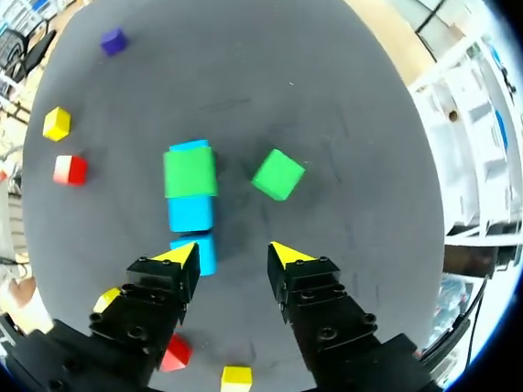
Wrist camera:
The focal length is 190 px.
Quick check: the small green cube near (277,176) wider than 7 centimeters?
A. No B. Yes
A
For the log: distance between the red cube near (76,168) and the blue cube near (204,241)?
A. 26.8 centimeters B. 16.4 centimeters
B
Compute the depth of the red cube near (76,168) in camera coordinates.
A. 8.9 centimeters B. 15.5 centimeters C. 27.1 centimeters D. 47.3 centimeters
B
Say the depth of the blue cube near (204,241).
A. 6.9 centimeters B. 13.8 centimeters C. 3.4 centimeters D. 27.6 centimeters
B
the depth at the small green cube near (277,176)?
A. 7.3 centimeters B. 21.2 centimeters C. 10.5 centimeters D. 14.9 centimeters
D
